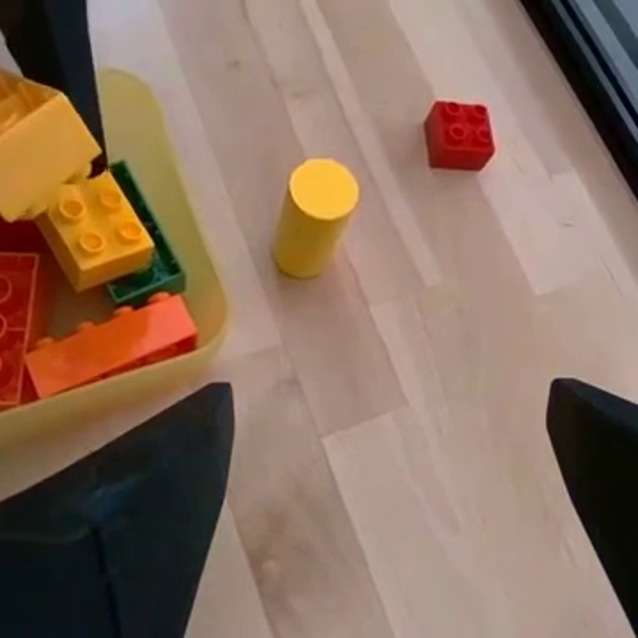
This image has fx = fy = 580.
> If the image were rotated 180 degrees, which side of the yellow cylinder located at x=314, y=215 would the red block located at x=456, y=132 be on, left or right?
left
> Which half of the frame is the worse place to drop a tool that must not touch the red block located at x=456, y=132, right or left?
right
